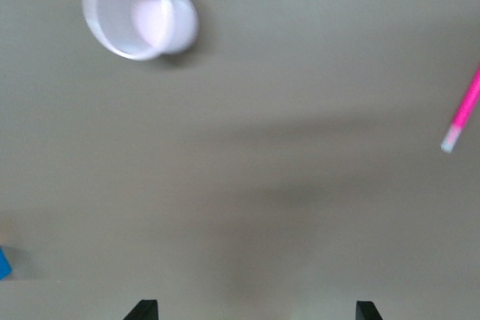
**Question:** Should a person facing the camera turn right to look at the pink cup at (138,14)?
**Answer:** Yes.

**Question:** In image pixels, stepping by dx = x of the pink marker at (469,102) minus x of the pink cup at (138,14) moves you which way, right or left?
**Answer:** Right.

